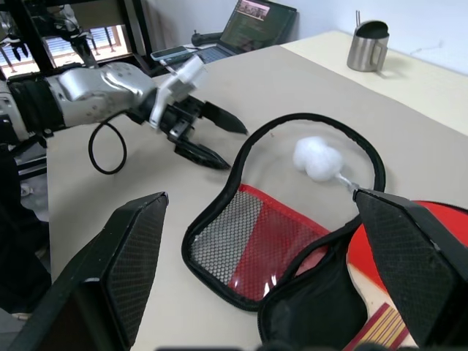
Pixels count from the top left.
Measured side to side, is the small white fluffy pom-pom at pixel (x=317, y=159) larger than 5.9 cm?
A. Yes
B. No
B.
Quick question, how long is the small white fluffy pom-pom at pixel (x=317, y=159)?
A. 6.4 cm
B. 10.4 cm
A.
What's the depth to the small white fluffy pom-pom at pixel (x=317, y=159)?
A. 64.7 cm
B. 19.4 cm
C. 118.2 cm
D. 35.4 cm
D.
